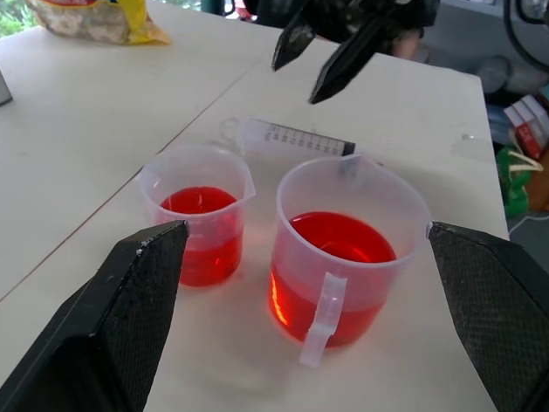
how much deeper in the frame is the point at <340, 341> than the point at <136, 309>
(Unit: inches) A rough figure will do. Answer: around 7 in
Is the point at <483, 252> farther from the camera than the small cup at <197, 222>? (yes/no) Answer: no
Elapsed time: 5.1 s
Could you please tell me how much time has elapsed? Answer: The elapsed time is 5.1 seconds.
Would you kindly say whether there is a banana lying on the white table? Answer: No, there is no banana on the table.
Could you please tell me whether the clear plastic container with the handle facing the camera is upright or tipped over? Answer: It is standing upright.
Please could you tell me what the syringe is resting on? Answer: The white table
Report the depth value at the point at <208, 295>. (Unit: inches) A rough figure will do. Answer: around 10 in
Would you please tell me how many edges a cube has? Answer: A cube has twelve edges.
